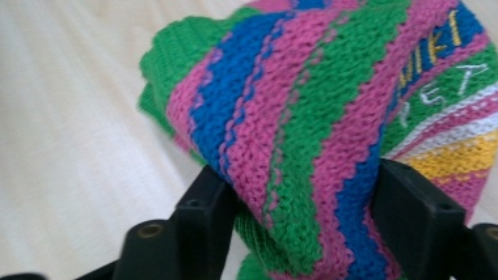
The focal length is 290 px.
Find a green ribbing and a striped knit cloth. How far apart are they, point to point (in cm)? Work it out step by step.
Green ribbing: pixel (184, 42), depth ~ 9.4 cm
Striped knit cloth: pixel (303, 88), depth ~ 7.8 cm
Difference in the image plane ~ 4.3 cm
Depth difference = 9.4 - 7.8 = 1.6 cm
Distance = sqrt(difference in the image plane**2 + depth difference**2) = sqrt(4.3**2 + 1.6**2) = 4.6 cm
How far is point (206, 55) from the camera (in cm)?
8.6
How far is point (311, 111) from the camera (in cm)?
7.8
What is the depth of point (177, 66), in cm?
9.0
